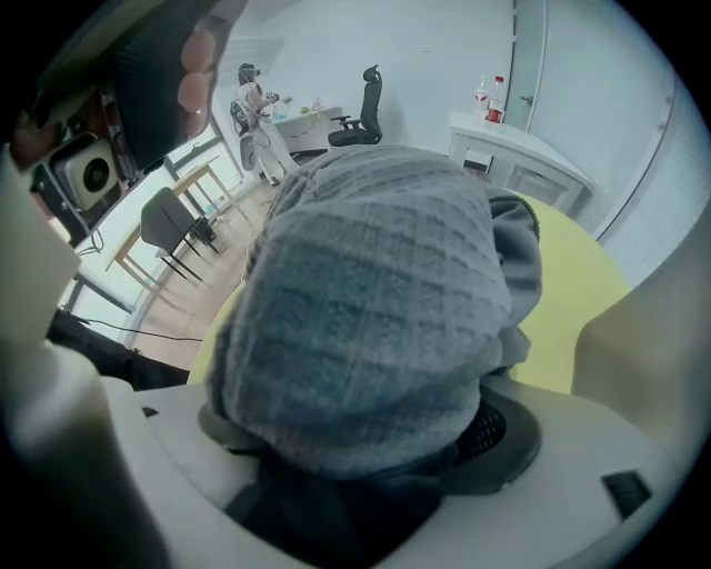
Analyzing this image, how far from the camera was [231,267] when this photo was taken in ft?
4.29

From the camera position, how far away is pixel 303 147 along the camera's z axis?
7.998 feet

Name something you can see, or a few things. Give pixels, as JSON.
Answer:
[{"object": "office chair", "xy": [367, 110]}, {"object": "grey cloth", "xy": [368, 299]}]

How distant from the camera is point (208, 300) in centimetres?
115.2

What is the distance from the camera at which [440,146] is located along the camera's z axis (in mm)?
1739

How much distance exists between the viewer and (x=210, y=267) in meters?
1.37

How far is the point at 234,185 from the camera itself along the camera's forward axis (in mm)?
2140

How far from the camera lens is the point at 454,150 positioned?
1.533ft
